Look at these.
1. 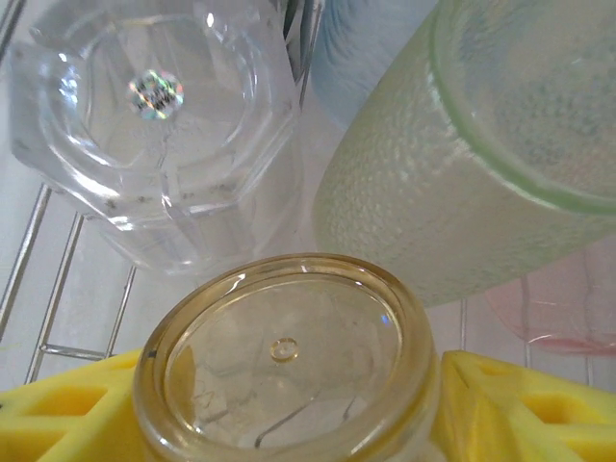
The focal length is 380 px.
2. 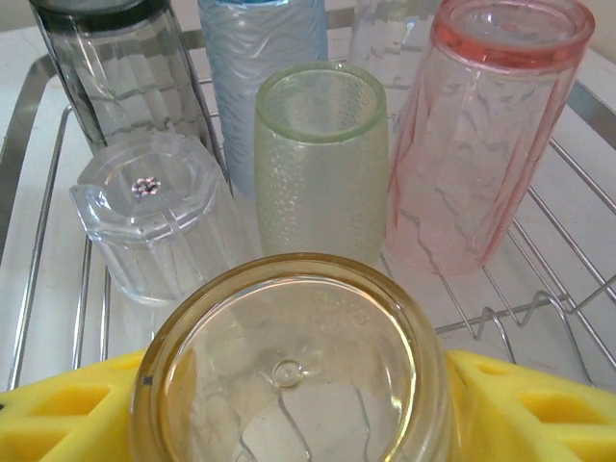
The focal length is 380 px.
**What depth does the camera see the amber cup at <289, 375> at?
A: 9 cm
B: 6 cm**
A: 9 cm

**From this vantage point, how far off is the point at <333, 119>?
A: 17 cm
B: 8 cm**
A: 17 cm

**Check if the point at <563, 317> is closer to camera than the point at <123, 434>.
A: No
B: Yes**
A: No

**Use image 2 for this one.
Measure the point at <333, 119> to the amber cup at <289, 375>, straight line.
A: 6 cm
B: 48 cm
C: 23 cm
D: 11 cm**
D: 11 cm

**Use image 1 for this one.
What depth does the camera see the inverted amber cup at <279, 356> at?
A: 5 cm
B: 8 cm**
B: 8 cm

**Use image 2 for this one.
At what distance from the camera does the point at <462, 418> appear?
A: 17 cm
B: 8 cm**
B: 8 cm

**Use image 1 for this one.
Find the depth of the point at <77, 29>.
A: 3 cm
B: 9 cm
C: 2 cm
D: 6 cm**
B: 9 cm

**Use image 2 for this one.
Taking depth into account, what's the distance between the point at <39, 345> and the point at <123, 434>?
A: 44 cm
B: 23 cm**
B: 23 cm

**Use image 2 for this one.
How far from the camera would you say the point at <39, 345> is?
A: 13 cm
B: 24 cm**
B: 24 cm

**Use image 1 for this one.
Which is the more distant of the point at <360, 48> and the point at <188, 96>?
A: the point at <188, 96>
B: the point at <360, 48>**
B: the point at <360, 48>

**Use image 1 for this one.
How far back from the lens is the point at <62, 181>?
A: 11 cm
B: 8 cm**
B: 8 cm

